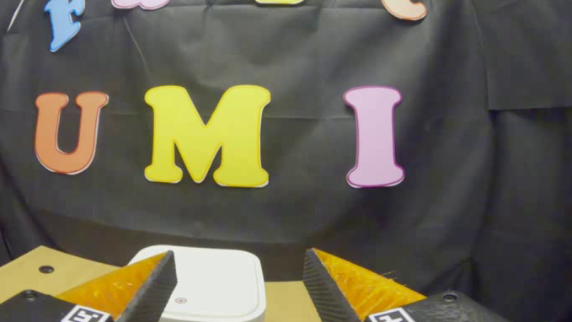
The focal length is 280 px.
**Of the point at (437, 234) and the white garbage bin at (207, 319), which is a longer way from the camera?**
the point at (437, 234)

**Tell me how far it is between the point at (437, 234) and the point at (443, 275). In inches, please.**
8.0 in

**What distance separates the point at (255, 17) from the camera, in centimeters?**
70.0 cm

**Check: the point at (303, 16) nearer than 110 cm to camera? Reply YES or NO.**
YES

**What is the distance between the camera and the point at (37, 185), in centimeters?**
63.3 cm

